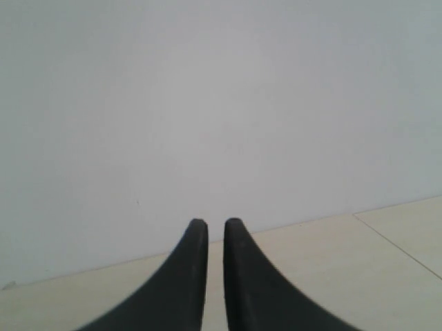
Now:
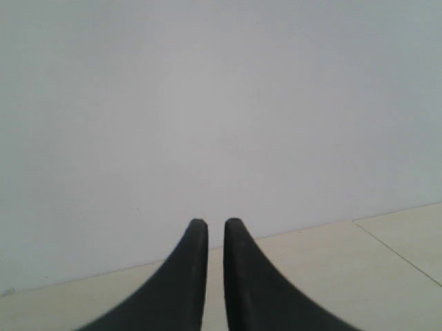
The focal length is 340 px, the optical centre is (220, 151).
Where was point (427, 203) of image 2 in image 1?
[427, 196]
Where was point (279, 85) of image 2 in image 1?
[279, 78]
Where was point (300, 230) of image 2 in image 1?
[301, 224]
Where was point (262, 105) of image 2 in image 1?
[263, 98]
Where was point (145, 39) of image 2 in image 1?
[144, 31]
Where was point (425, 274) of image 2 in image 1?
[425, 268]
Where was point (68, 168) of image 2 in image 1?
[68, 162]
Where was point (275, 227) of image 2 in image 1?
[275, 220]
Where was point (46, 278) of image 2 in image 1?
[47, 271]
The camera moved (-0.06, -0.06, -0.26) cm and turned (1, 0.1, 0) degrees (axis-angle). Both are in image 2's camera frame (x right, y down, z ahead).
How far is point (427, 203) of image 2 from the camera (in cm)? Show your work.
Match in image 1: (427, 196)
Lens distortion: small
Without the rotation = (427, 196) rotated by (-1, -0.1, 0) degrees = (427, 202)
Shift in y = 202 - 203 = -1 px, too small to triangulate
Estimated depth ~ 67.0 cm
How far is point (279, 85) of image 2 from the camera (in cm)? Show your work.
Match in image 1: (279, 78)
Lens distortion: small
Without the rotation = (279, 78) rotated by (-1, -0.1, 0) degrees = (278, 84)
Shift in x = 278 - 279 = -1 px, too small to triangulate
Estimated depth ~ 53.7 cm
